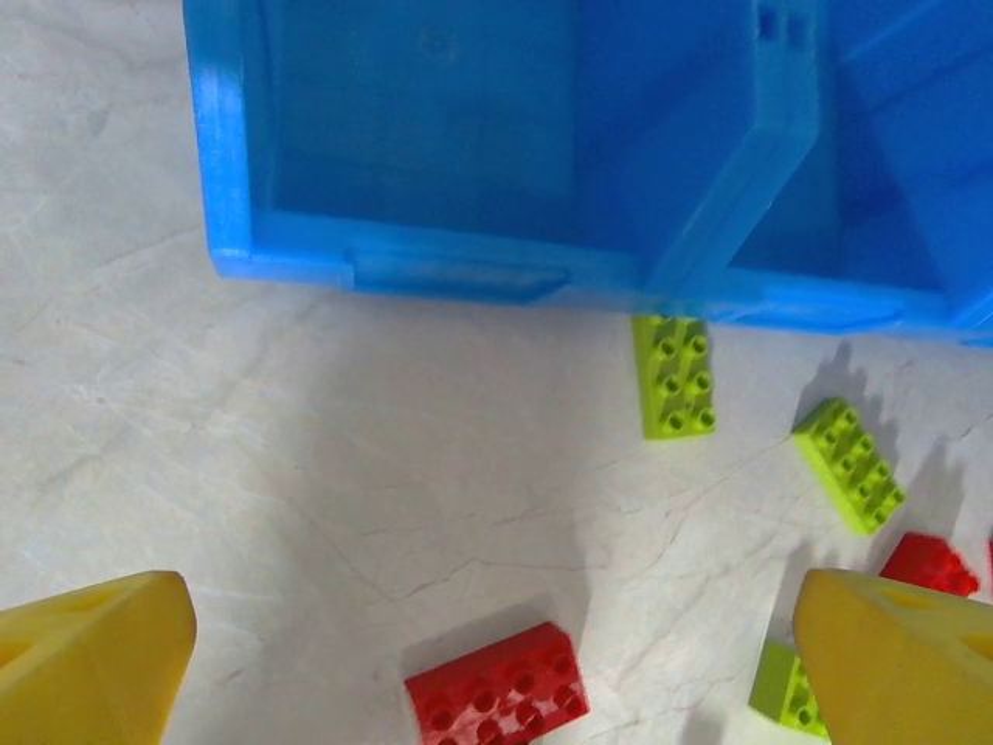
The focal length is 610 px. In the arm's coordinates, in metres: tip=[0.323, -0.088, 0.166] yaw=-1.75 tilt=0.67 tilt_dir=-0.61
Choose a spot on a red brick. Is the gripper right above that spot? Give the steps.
Red brick: pixel (497, 688)
Where the gripper would land: (367, 520)
Gap right in the image ≈ 0.047 m
Gap up in the image ≈ -0.061 m
Image right, in the arm's axes = (cos(yaw), sin(yaw)) = (cos(-1.75), sin(-1.75)) = (-0.178, -0.984)
Image up, in the arm's axes = (-sin(yaw), cos(yaw)) = (0.984, -0.178)
Move = gap right · image right + gap up · image up = 0.047 · (-0.178, -0.984) + (-0.061) · (0.984, -0.178) = (-0.068, -0.035) m
New position = tip + move = (0.323, -0.088) + (-0.068, -0.035) = (0.255, -0.123) m
Length of the move = √((-0.068)² + (-0.035)²) = 0.076 m
Lined up (within 0.02 m)? 0.076 ≥ 0.02, so no
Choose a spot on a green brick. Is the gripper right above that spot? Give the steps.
Green brick: pixel (675, 376)
Where the gripper would land: (367, 520)
Gap right in the image ≈ 0.132 m
Gap up in the image ≈ 0.058 m
Image right, in the arm's axes = (cos(yaw), sin(yaw)) = (cos(-1.75), sin(-1.75)) = (-0.178, -0.984)
Image up, in the arm's axes = (-sin(yaw), cos(yaw)) = (0.984, -0.178)
Move = gap right · image right + gap up · image up = 0.132 · (-0.178, -0.984) + 0.058 · (0.984, -0.178) = (0.034, -0.140) m
New position = tip + move = (0.323, -0.088) + (0.034, -0.140) = (0.357, -0.228) m
Length of the move = √(0.034² + (-0.140)²) = 0.144 m
Lined up (within 0.02 m)? 0.144 ≥ 0.02, so no
